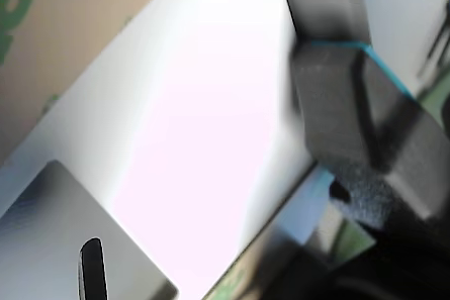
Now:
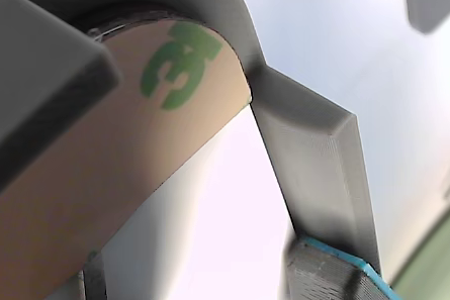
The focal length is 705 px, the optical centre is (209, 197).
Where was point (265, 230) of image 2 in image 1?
[272, 30]
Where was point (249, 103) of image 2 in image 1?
out of view
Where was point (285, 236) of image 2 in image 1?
[289, 40]
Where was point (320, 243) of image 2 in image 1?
[322, 42]
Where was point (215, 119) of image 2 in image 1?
out of view
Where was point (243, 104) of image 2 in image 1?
out of view
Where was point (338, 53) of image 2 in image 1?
out of view
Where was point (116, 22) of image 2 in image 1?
out of view
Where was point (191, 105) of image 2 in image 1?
out of view
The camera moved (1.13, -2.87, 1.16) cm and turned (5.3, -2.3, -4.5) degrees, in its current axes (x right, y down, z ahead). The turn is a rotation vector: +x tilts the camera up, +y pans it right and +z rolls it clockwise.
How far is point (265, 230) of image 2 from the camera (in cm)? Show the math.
Match in image 1: (272, 30)
Lens distortion: too large to triangulate
Depth by eye ≈ 14.4 cm
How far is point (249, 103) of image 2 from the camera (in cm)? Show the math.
Match in image 1: out of view, so can't triangulate
Depth by eye ≈ 12.0 cm
